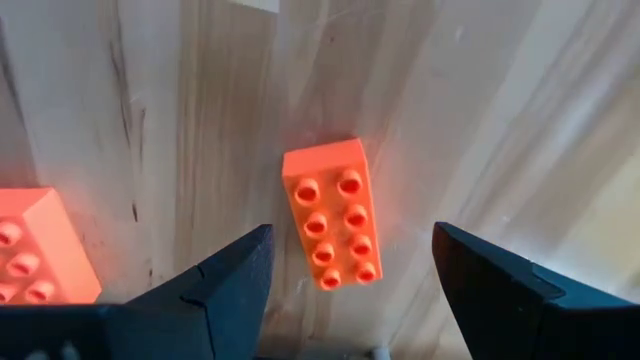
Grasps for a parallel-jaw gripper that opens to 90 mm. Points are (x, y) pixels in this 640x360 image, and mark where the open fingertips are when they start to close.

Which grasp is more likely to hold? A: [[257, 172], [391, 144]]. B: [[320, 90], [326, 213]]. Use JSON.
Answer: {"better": "A", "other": "finger_hits_object"}

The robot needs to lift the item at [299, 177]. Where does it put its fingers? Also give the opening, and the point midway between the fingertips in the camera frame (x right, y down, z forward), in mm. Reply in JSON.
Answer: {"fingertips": [[275, 209], [390, 187]], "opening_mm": 51, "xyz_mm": [3, 8, 142]}

